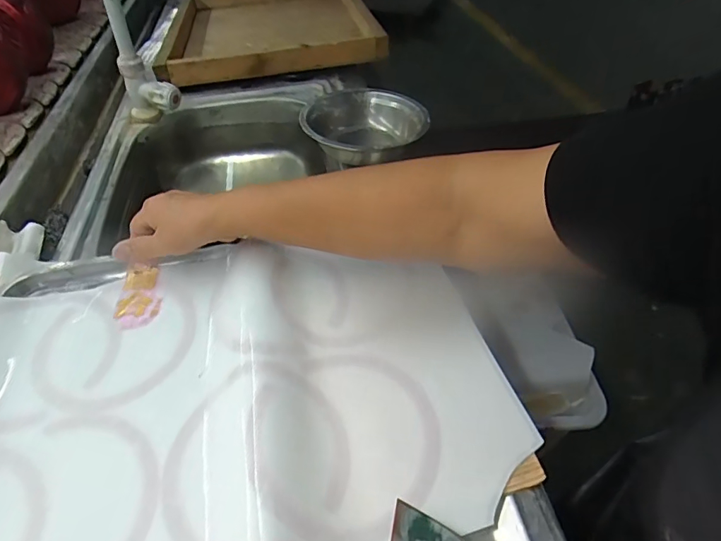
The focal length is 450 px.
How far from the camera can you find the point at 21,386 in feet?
1.237

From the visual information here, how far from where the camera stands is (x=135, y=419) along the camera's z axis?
14.06 inches

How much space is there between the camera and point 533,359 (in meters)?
0.945

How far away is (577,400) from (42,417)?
794 mm

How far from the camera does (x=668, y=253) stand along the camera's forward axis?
0.420 metres

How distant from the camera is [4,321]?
1.347 ft

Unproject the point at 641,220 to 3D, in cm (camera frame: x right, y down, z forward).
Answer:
(25.0, -4.5, 40.9)

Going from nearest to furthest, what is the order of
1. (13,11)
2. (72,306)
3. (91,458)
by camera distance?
(91,458) → (72,306) → (13,11)

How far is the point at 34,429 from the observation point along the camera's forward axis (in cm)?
35.3

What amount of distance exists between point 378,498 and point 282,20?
1.087 metres

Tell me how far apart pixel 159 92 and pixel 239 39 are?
0.343m

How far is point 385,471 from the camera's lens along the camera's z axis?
1.086 feet

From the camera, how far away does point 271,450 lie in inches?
12.90

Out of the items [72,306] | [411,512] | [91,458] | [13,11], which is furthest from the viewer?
[13,11]

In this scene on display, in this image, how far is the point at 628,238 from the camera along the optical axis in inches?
16.41

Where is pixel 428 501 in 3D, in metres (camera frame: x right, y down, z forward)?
(0.046, 0.156, 0.315)

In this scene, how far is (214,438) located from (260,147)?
0.616 m

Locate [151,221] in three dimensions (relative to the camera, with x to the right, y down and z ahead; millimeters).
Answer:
(-197, -47, 420)

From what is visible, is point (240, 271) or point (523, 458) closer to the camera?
point (523, 458)

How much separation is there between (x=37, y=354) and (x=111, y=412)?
103mm

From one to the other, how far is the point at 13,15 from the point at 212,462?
2.763ft

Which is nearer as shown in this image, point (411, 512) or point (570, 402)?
point (411, 512)
